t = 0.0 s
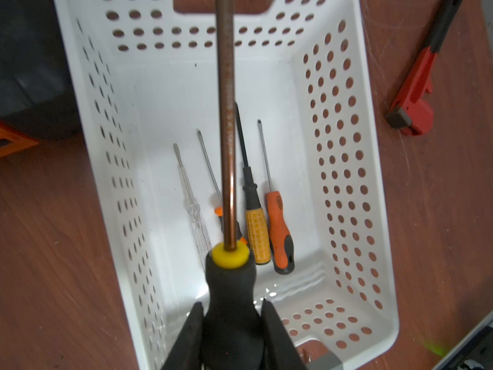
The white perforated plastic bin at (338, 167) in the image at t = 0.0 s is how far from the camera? Close to 228 mm.
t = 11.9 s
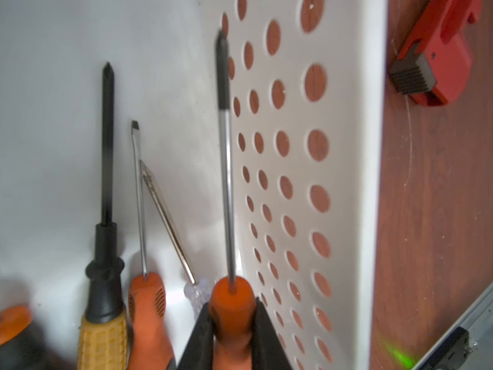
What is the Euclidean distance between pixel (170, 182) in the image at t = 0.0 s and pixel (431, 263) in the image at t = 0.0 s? roughly 409 mm
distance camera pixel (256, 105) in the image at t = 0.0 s It's roughly 239 mm from the lens.
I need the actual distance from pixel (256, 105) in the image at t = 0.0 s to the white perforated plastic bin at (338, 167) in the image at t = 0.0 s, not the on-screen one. About 110 mm apart.
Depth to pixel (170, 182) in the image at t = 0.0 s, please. Close to 208 mm.
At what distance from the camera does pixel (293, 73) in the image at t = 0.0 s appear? It's about 254 mm away.
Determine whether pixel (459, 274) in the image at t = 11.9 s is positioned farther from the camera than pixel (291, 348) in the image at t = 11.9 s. yes
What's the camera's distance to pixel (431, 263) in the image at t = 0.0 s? 341 mm, roughly.
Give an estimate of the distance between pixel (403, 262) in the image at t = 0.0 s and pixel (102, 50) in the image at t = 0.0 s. Estimated: 434 mm.
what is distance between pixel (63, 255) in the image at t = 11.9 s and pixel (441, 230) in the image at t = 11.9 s roughly 358 mm
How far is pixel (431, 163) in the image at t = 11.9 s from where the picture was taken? The camera is 218 mm from pixel (431, 163) in the image at t = 11.9 s.
